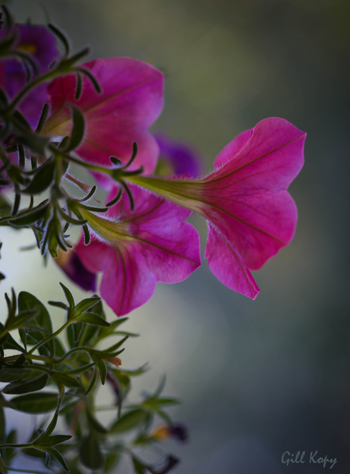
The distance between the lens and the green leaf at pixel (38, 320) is 0.213 meters.
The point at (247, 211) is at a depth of 0.190 meters.
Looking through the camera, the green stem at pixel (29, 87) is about 0.150 meters away.
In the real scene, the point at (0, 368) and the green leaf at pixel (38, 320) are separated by 0.036 meters, point to point.
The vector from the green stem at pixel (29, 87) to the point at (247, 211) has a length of 0.087 meters.
